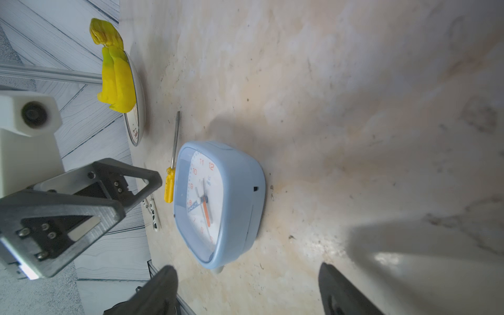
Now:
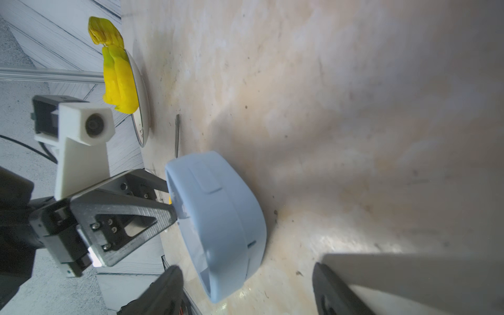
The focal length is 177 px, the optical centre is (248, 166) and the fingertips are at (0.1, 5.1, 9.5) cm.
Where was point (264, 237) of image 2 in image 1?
[262, 207]
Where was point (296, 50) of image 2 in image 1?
[291, 53]
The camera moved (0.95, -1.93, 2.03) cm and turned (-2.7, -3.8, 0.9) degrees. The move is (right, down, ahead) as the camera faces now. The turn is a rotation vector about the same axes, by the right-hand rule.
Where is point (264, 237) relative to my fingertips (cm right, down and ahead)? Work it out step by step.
Match in image 1: (262, 207)
Lens distortion: small
Corrected for the turn = (262, 207) rotated by (2.7, 3.8, -0.9) degrees = (274, 198)
Shift in y = 198 - 237 = -39 px
Pixels from centre = 198 - 166 = 32 px
Depth = (focal length * move down - pixels from centre * move ahead) / shift = (177 * (-1.93) - 32 * 2.03) / (-39) = (-341.61 - 64.96) / (-39) = -406.57 / (-39) = 10.4 cm
Right of the camera ~ 0.9 cm
Down from the camera ~ 3.9 cm
From the fingertips = (right, down, depth) - fingertips = (0.9, 3.9, 10.4) - (0.1, 5.1, 9.5) = (0.8, -1.2, 0.9) cm
If I closed now, would that point be between the fingertips? maybe
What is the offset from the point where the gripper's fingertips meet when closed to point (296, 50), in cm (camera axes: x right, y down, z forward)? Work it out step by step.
Match in image 1: (291, 53)
Lens distortion: small, but non-square pixels can throw off triangulation
Estimated depth ~ 8.1 cm
Right of the camera ~ 2.2 cm
Down from the camera ~ -5.0 cm
From the fingertips = (right, down, depth) - fingertips = (2.2, -5.0, 8.1) - (0.1, 5.1, 9.5) = (2.1, -10.1, -1.4) cm
If I closed now, would that point be between the fingertips? no
